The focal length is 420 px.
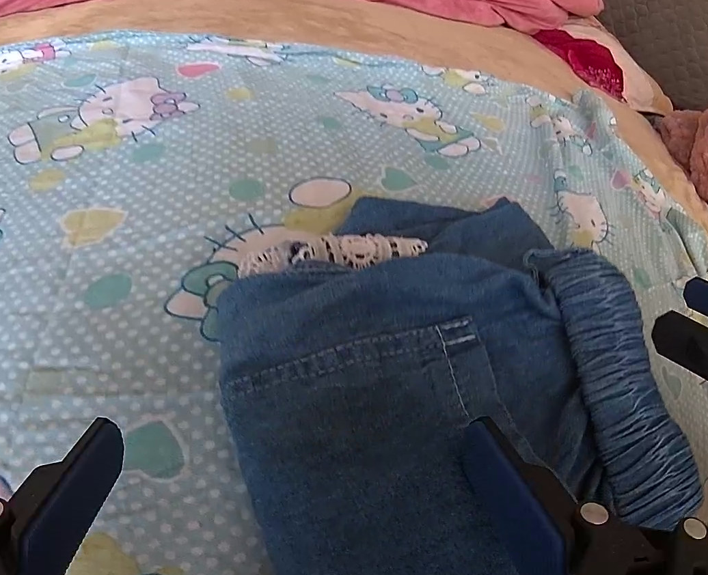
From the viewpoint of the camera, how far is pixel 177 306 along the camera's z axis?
0.165 m

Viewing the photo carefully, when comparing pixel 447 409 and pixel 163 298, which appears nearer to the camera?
pixel 447 409

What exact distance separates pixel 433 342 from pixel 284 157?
162mm

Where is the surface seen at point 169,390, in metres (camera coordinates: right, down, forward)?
(-0.068, 0.038, 0.142)

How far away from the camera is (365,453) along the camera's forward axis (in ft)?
0.371

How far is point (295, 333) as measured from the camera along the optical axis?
13.0 cm

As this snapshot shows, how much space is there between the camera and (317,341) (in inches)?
5.06

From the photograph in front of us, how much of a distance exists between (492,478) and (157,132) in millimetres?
256

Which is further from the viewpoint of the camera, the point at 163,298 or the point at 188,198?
the point at 188,198

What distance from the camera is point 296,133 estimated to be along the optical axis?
265mm

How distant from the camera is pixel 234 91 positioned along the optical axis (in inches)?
11.06

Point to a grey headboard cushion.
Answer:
(701,24)

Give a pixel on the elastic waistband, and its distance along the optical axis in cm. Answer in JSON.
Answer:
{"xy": [625, 379], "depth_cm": 11.9}

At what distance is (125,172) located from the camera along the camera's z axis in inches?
8.13

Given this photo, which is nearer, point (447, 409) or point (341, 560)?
point (341, 560)

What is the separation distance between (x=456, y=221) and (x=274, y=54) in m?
0.252

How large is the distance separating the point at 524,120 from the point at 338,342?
0.387 meters

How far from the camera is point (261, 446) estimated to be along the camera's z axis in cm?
11.6

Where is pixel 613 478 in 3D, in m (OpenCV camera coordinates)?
(0.088, 0.059, 0.108)
